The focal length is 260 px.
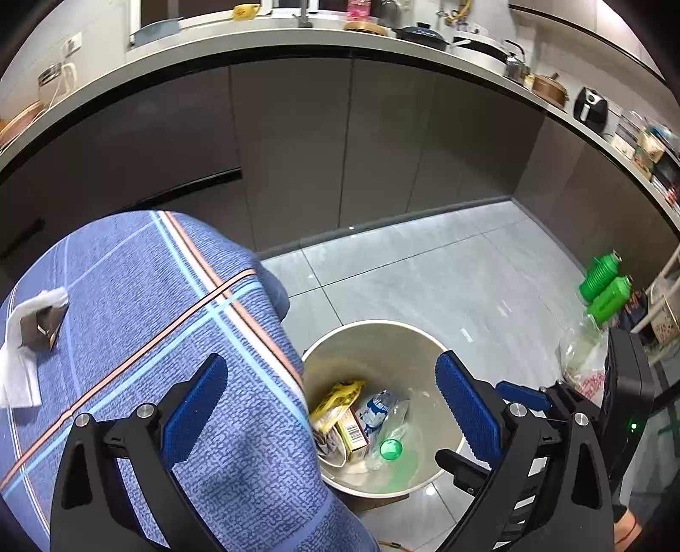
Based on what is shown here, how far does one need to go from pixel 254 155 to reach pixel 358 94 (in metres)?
0.351

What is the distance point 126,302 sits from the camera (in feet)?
0.582

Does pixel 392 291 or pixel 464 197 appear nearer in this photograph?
pixel 392 291

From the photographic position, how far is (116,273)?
196 millimetres

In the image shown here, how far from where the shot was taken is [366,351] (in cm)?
33.5

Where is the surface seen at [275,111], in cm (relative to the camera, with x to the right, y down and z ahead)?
(-15.3, -46.0, 56.6)

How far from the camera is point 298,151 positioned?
27.20 inches

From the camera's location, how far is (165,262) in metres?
0.205

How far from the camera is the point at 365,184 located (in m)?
0.898

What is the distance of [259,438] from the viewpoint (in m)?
0.127

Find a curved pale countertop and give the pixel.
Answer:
(212,40)

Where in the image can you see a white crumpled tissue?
(20, 371)

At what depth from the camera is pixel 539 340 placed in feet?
2.661

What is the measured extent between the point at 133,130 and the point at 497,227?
64.29 inches

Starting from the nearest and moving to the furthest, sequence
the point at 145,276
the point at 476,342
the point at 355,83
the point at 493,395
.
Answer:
the point at 493,395 → the point at 145,276 → the point at 355,83 → the point at 476,342

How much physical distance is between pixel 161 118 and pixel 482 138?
1.226 m

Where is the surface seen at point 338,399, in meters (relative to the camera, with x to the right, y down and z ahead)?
(0.009, 0.174, 0.372)

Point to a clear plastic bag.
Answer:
(585, 356)

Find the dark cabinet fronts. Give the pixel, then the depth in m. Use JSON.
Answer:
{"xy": [382, 136], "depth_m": 0.757}

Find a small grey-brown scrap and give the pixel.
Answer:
(44, 329)

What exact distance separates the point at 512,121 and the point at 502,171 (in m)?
0.332
